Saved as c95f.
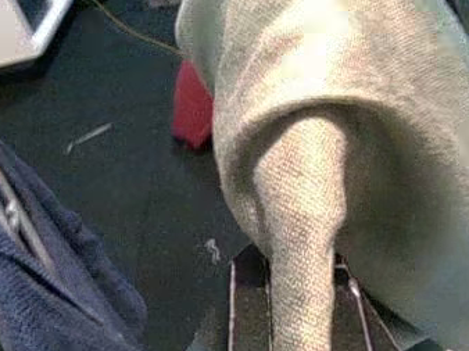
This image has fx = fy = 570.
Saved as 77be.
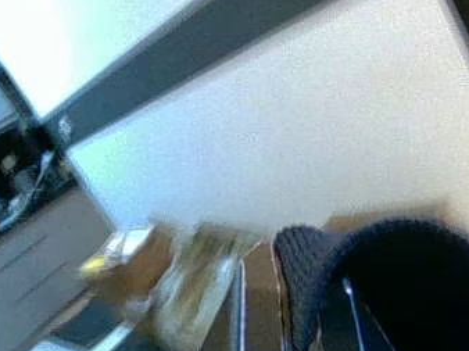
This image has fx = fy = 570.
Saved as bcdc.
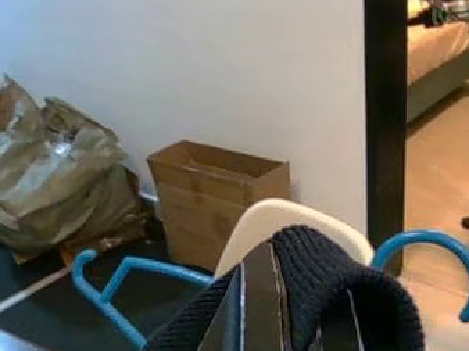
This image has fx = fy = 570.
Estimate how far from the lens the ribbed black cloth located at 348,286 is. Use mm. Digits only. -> 84
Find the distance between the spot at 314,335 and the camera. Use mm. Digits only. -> 78
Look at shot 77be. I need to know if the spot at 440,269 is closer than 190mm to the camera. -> Yep.
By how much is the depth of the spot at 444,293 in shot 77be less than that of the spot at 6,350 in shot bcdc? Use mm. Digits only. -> 486
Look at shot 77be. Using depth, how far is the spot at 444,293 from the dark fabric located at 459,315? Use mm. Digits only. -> 4
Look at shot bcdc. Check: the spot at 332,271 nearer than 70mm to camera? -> Nope.
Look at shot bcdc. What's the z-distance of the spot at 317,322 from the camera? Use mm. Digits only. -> 80
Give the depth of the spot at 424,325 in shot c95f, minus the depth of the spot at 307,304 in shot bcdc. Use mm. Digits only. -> 36
